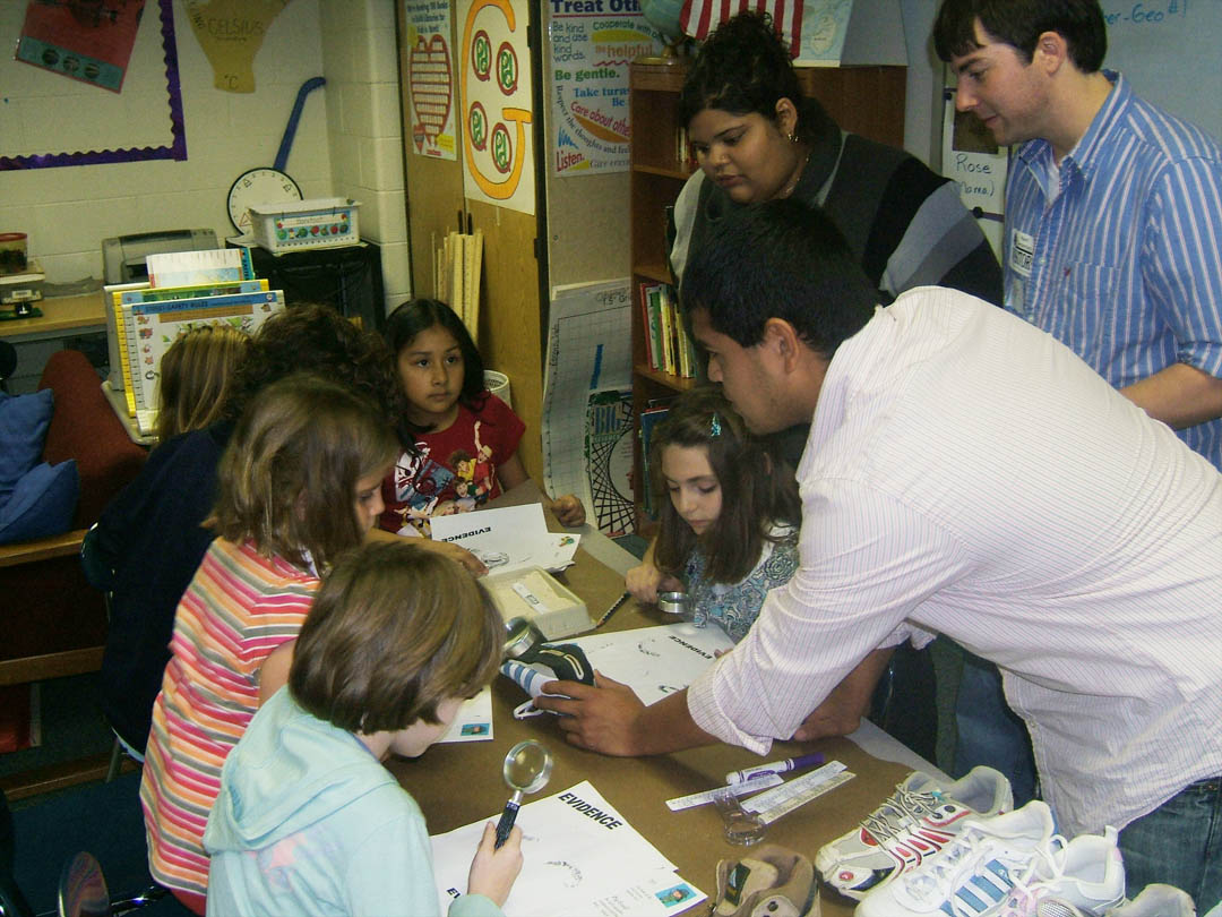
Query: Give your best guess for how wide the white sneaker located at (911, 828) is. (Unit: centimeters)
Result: Roughly 9 cm.
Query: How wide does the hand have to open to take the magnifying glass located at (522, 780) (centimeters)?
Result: Best guess: 6 cm.
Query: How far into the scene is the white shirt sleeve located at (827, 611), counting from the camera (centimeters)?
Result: 205 cm.
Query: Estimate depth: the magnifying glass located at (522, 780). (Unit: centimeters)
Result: Approximately 232 cm.
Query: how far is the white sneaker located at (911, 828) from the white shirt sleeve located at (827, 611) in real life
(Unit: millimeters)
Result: approx 306 mm
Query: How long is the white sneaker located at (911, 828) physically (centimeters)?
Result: My estimate is 26 cm.
